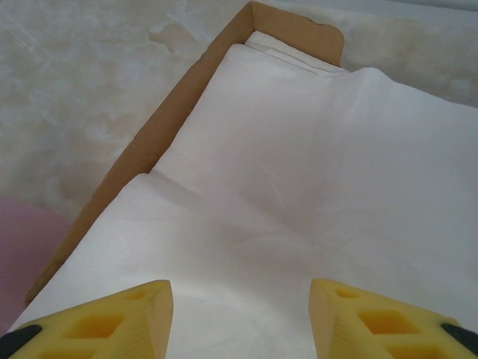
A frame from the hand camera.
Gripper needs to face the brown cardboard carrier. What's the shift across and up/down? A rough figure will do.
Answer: Move the gripper 5 cm right and 7 cm up.
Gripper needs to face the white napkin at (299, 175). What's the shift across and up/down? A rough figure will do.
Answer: Move the gripper 3 cm right and 1 cm up.
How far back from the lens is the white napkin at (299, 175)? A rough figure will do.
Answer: 15 cm, roughly.
